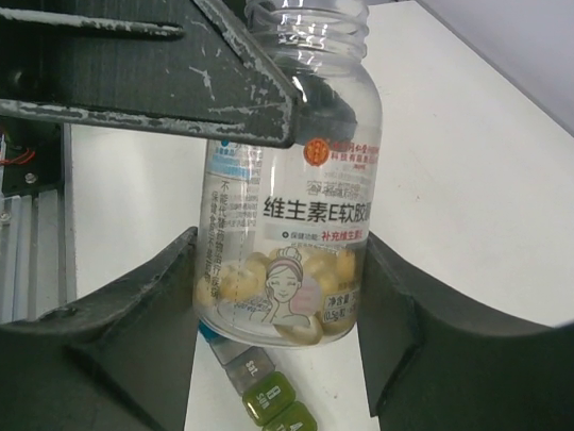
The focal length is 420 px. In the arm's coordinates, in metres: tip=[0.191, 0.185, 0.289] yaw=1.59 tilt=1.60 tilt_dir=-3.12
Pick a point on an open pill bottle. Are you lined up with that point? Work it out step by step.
Open pill bottle: at (303, 205)
Going straight down, the gripper lands at: (269, 409)
Gap right in the image ≈ 0.005 m
Gap up in the image ≈ -0.020 m (measured in the arm's xy plane; from this camera angle, the point appears above the landing spot)
Image right, in the arm's axes = (cos(yaw), sin(yaw)) = (cos(1.59), sin(1.59)) = (-0.019, 1.000)
Image up, in the arm's axes = (-sin(yaw), cos(yaw)) = (-1.000, -0.019)
Move = gap right · image right + gap up · image up = 0.005 · (-0.019, 1.000) + (-0.020) · (-1.000, -0.019) = (0.020, 0.005) m
New position = tip + move = (0.191, 0.185) + (0.020, 0.005) = (0.211, 0.190) m
Distance to move = √(0.020² + 0.005²) = 0.021 m
Lined up (within 0.02 m)? 0.021 ≥ 0.02, so no
